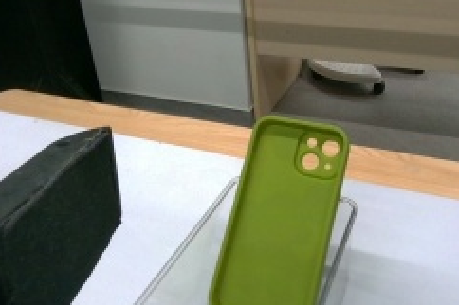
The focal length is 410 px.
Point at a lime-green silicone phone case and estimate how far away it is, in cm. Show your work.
Pixel: (268, 275)
Opposite edges: (233, 215), (328, 239)
Span in the image = sqrt((328 - 233)**2 + (239 - 215)**2) = 98 px
Physical span ~ 7.4 cm
Distance = focal length * physical span / span in the image = 410 * 7.4 / 98 = 31.0 cm
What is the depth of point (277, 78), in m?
1.897
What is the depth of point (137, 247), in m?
0.362
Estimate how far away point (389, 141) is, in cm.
163.6
